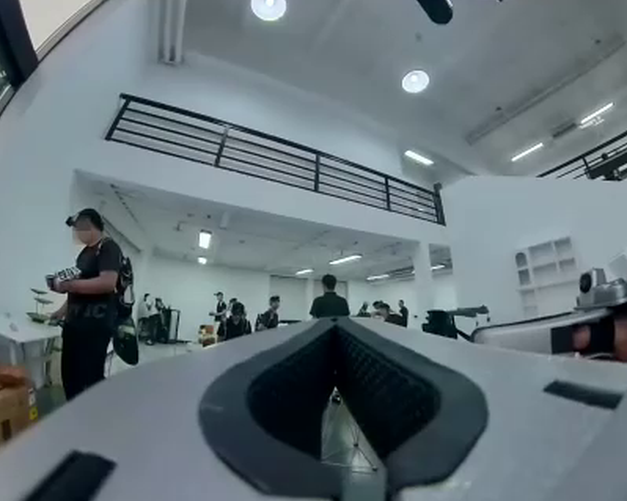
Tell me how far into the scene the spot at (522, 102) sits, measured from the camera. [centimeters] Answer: That's 432.4 centimeters.
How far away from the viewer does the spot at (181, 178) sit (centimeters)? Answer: Estimated at 268.6 centimeters.
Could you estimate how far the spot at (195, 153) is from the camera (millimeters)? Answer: About 3006 millimeters.
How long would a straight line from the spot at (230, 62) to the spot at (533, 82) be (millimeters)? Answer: Estimated: 7262 millimeters.
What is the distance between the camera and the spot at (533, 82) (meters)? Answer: Approximately 3.616 meters.
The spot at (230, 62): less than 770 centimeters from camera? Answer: Yes
